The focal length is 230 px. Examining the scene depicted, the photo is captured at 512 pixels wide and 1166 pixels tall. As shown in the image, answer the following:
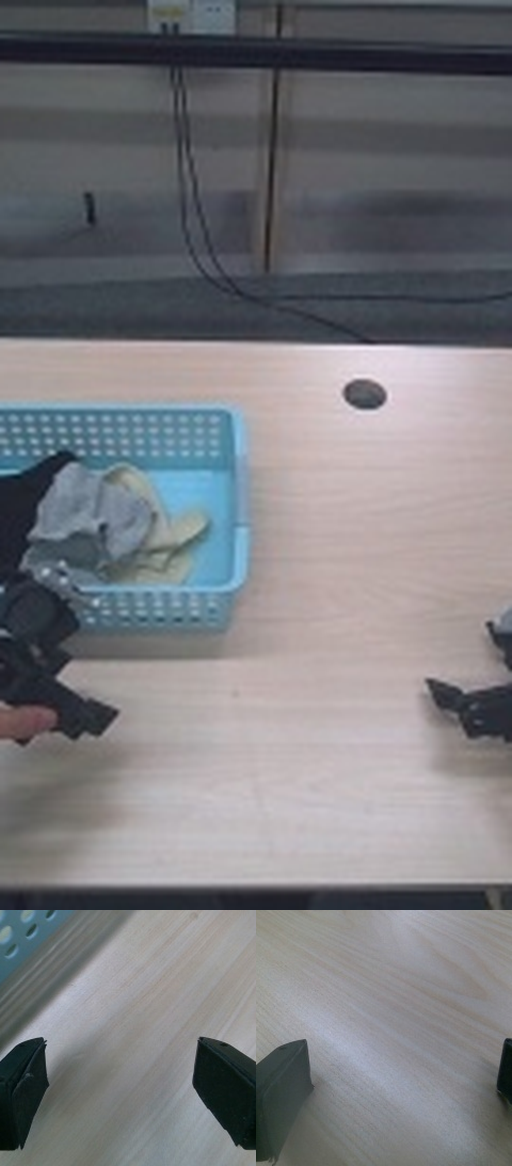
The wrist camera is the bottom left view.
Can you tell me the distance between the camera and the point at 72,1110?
5.22 inches

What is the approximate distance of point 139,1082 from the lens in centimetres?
14.6

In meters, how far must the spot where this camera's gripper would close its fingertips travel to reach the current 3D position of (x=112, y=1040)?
0.031

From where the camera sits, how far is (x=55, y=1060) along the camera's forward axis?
0.436 feet

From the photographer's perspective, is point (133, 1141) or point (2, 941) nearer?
point (2, 941)

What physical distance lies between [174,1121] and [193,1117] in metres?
0.013

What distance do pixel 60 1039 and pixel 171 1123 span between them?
0.283 feet

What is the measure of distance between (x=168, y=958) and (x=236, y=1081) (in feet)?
0.351

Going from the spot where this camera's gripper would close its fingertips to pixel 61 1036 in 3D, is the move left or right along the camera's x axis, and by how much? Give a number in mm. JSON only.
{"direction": "left", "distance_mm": 35}

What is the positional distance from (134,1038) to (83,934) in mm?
74

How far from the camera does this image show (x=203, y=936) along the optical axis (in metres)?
0.170

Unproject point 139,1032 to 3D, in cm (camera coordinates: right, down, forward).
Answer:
(0.7, -0.4, 14.9)

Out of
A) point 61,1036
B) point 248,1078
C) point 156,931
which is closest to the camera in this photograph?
point 248,1078

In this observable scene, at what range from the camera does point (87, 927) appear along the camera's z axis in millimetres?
147

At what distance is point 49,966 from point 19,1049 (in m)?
0.073

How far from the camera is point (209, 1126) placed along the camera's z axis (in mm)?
155

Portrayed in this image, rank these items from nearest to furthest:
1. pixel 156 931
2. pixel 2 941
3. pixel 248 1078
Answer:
pixel 248 1078 → pixel 2 941 → pixel 156 931

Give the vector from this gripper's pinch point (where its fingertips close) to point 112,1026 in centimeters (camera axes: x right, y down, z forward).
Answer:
(-0.5, -1.5, 3.1)

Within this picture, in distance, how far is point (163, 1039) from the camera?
153 mm

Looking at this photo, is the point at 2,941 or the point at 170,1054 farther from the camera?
the point at 170,1054

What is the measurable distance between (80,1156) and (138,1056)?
2.69 inches

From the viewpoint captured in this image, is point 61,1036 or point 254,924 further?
point 254,924

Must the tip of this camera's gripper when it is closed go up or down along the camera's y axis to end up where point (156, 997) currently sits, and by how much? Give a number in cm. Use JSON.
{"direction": "up", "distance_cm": 3.4}

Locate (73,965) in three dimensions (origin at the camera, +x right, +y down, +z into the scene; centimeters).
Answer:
(-3.5, -4.6, 14.2)

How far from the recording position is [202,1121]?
0.505 ft

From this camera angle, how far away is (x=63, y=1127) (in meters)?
0.130

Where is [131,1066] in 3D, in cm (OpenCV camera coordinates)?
(0.2, 1.8, 14.5)
